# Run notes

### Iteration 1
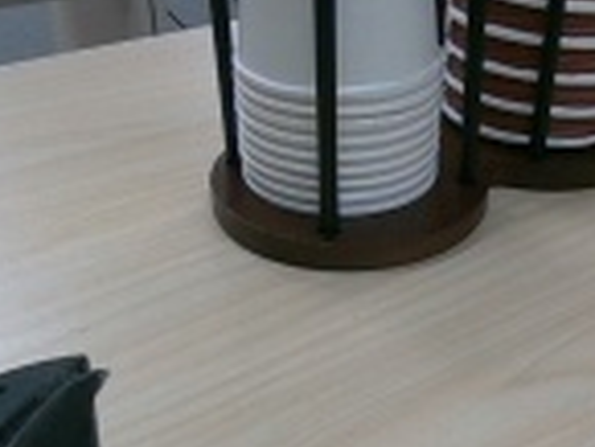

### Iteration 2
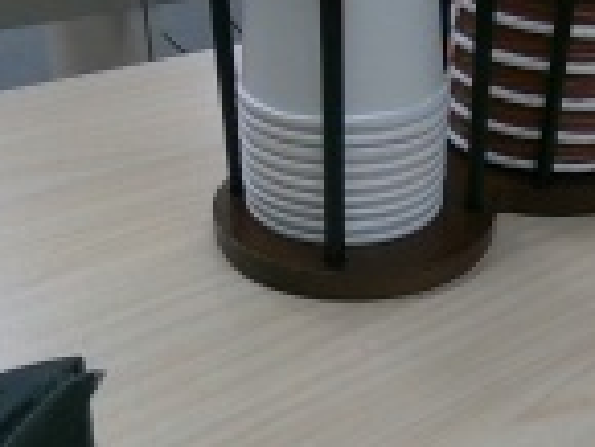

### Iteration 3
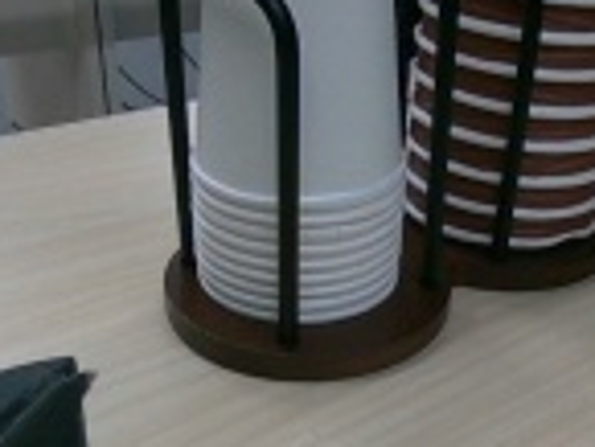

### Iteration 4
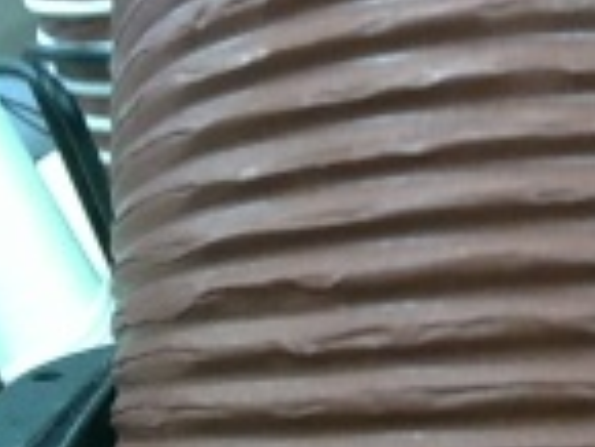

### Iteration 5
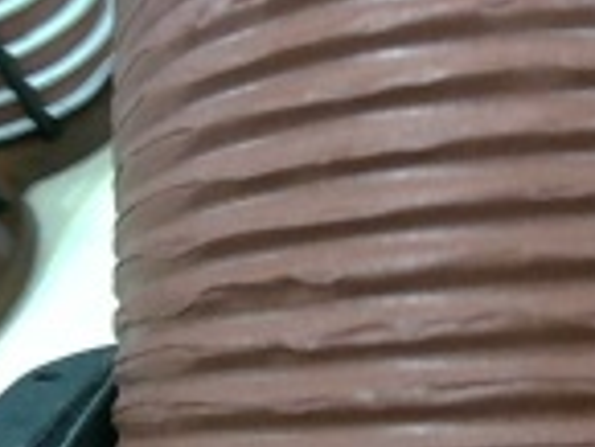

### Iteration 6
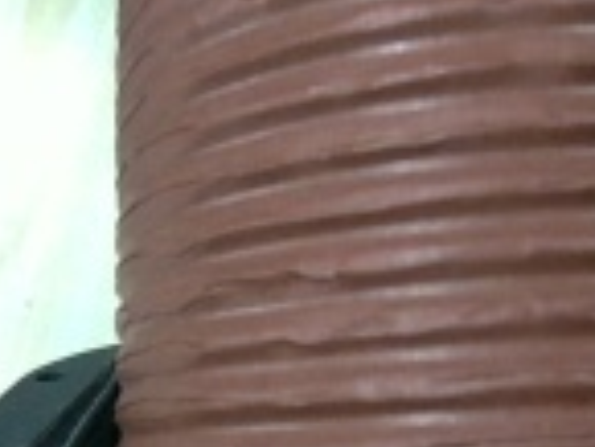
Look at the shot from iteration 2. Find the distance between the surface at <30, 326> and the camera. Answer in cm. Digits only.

29.9

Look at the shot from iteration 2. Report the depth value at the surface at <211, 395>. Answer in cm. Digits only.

26.5

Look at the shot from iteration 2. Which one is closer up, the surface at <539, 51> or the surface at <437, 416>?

surface at <437, 416>

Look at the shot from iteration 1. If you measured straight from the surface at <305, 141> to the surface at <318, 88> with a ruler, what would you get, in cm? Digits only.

2.8

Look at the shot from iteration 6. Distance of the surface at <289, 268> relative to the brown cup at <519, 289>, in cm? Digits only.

1.7

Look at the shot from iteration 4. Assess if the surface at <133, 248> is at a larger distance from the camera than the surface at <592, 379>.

Yes.

